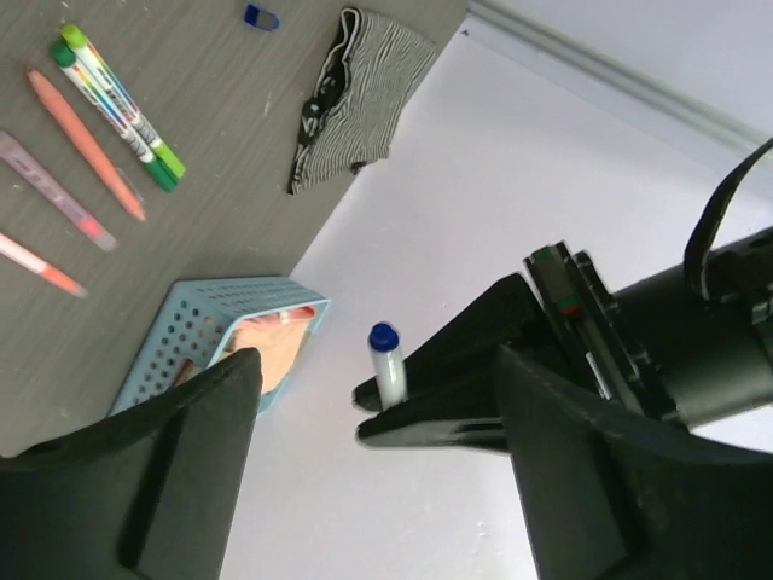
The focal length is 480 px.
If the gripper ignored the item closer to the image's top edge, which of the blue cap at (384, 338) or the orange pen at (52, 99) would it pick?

the blue cap

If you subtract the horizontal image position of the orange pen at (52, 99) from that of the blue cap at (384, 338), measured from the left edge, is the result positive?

yes

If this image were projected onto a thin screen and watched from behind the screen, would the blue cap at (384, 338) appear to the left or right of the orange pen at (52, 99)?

left

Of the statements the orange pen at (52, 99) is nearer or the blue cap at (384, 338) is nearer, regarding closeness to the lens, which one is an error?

the orange pen is nearer

